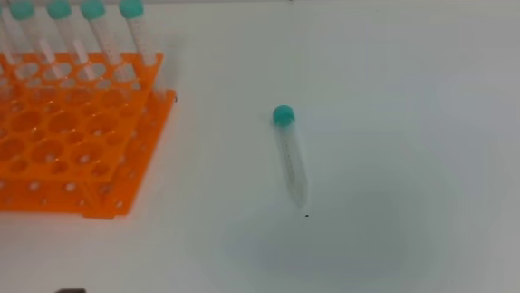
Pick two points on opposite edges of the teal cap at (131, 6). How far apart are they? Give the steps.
Actual size ≈ 2.0 cm
Endpoints: (120, 9), (142, 5)
Size in the image = sqrt((142 - 120)^2 + (9 - 5)^2) = 22 px
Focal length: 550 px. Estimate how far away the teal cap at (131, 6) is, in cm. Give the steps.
Depth = focal length * actual size / size in the image = 550 * 2.0 / 22 = 50.0 cm
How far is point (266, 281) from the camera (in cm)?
43.7
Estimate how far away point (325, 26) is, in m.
0.664
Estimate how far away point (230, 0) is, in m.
0.713
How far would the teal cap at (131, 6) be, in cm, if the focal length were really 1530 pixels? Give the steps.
Depth = focal length * actual size / size in the image = 1530 * 2.0 / 22 = 139.1 cm
